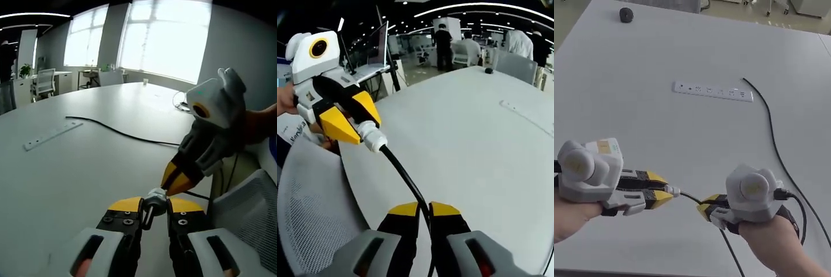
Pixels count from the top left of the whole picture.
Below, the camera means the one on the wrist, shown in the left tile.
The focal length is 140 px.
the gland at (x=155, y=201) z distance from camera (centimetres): 11.4
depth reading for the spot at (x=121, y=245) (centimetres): 5.1
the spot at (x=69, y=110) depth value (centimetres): 70.9
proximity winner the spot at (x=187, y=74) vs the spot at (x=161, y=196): spot at (x=161, y=196)
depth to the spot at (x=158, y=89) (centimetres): 166.7
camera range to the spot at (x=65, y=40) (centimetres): 335.6
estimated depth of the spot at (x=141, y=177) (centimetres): 36.3
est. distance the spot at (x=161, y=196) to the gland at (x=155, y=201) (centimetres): 1.1
